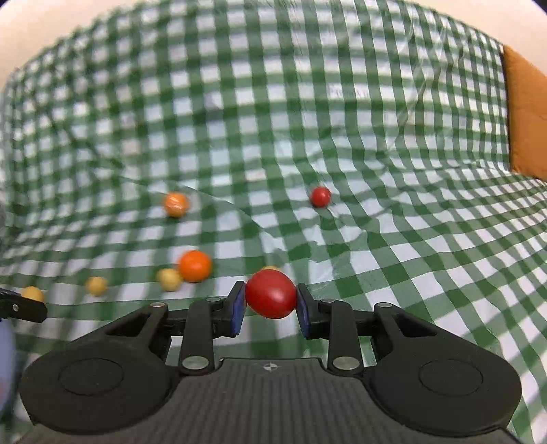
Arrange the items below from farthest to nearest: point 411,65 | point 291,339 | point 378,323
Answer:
point 411,65 > point 291,339 > point 378,323

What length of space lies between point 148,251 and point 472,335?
1.305 feet

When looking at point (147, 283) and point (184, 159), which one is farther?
point (184, 159)

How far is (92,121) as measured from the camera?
15.95 inches

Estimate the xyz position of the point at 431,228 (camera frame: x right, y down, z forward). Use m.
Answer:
(0.229, -0.003, 0.322)

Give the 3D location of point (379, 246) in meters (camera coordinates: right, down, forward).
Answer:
(0.133, 0.020, 0.299)

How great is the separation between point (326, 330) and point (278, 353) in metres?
0.130

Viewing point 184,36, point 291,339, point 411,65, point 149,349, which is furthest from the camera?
point 411,65

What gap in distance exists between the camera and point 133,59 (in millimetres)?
372

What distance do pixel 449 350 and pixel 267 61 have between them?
510 millimetres

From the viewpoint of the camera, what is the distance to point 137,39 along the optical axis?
0.354 metres

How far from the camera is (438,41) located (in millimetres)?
390

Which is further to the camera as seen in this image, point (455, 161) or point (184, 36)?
point (455, 161)

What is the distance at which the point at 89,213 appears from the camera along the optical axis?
401 mm

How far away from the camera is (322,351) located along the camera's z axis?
19.9 cm

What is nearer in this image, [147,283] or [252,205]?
[147,283]

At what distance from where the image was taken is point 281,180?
1.404 feet

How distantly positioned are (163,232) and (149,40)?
1.289 feet

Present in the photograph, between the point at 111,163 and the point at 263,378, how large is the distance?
52.4 centimetres

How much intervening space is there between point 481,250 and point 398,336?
1.086 feet

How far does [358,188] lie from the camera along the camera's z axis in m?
0.411

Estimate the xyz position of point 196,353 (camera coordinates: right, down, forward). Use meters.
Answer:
(-0.021, 0.033, 0.062)

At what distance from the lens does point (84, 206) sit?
413mm
